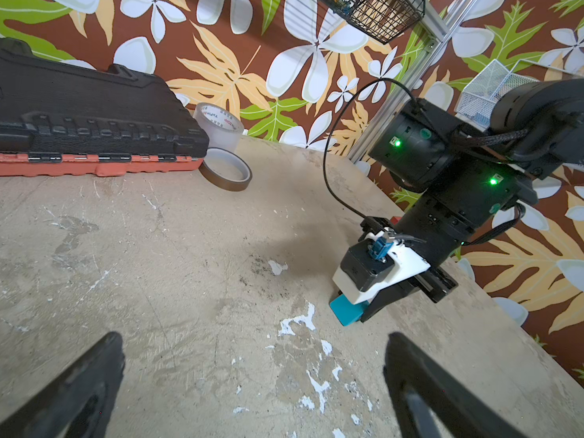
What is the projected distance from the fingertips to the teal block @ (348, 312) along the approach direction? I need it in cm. 16.5 cm
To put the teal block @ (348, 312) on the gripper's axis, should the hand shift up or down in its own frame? down
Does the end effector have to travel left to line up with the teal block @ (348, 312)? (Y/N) N
